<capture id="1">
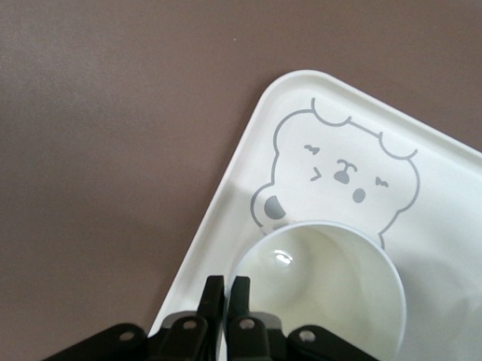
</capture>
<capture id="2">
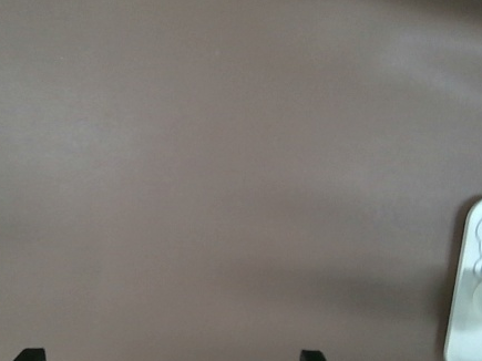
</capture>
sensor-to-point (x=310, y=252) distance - 51 cm
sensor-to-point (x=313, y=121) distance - 51 cm
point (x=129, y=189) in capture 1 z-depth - 23 cm
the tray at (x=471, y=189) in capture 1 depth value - 24 cm
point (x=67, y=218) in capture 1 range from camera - 23 cm
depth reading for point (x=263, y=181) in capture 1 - 23 cm
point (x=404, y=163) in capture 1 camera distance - 23 cm
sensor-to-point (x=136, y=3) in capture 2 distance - 49 cm
